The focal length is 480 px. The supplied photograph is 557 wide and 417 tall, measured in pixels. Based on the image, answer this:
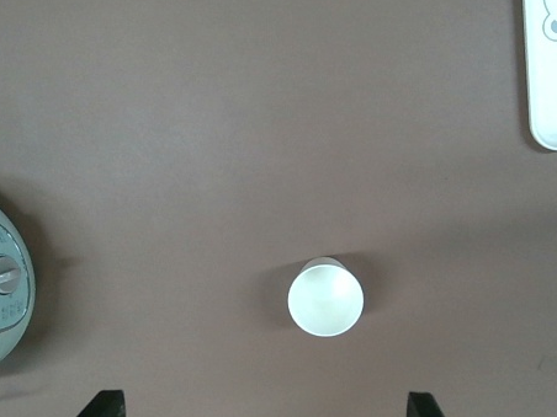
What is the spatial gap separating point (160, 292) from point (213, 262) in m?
0.08

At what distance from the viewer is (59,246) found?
0.58 meters

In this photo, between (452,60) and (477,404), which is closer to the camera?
(452,60)

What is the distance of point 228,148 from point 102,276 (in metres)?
0.22

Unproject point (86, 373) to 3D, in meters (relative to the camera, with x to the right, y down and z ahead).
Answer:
(-0.244, 0.211, 0.603)

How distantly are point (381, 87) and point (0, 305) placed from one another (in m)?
0.47

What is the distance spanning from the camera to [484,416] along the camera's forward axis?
57.0 centimetres

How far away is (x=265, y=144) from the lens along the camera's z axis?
55.2 centimetres

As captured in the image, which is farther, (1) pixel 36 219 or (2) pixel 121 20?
(1) pixel 36 219

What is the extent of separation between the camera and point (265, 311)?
1.891 feet

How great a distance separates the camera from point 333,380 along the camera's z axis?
580 millimetres

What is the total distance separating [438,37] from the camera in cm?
52.4

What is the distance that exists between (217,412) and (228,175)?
302 millimetres

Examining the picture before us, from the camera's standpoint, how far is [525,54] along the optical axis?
517 mm

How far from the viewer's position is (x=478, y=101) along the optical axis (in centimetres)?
52.8

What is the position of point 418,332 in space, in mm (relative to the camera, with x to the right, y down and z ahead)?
(170, 151, 565)

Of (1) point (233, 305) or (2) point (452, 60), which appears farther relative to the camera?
(1) point (233, 305)

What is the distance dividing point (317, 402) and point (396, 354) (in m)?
0.12

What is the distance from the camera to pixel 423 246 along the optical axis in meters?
0.55

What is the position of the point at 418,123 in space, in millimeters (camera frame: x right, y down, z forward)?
(157, -95, 536)

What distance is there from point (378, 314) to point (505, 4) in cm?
37.2
